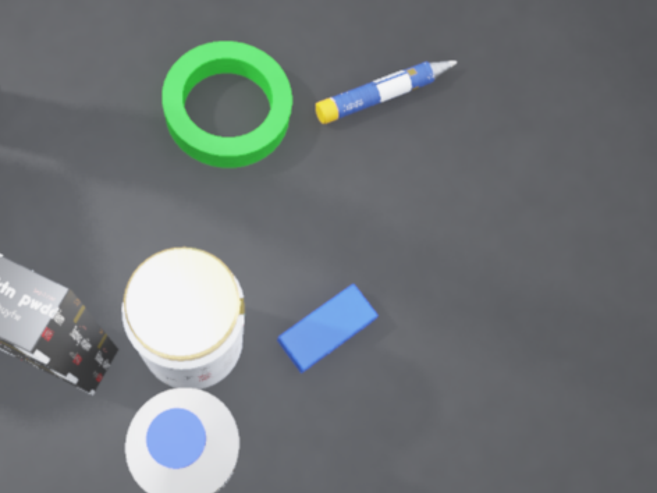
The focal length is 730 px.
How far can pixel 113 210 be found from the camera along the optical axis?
1.950 feet

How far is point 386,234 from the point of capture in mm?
619

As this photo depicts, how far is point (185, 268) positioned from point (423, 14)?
0.378 metres

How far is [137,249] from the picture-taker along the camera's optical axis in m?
0.587

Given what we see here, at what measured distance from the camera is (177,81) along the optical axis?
61.2 centimetres

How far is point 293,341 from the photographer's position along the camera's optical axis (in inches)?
22.11

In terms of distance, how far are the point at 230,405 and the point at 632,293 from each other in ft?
1.159

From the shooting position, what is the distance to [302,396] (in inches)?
22.31

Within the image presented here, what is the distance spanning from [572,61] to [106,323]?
0.486 metres

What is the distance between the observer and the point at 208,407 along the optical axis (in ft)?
1.350

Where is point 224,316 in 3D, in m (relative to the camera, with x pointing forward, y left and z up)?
(0.448, 0.064, -0.043)

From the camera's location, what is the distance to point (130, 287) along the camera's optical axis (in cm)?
44.6

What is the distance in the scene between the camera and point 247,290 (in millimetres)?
588

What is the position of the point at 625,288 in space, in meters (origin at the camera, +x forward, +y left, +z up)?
(0.631, -0.254, -0.037)

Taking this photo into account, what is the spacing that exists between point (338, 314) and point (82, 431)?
212mm

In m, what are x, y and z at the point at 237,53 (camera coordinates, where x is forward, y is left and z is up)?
(0.628, 0.078, 0.165)

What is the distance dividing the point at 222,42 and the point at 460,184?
240 millimetres
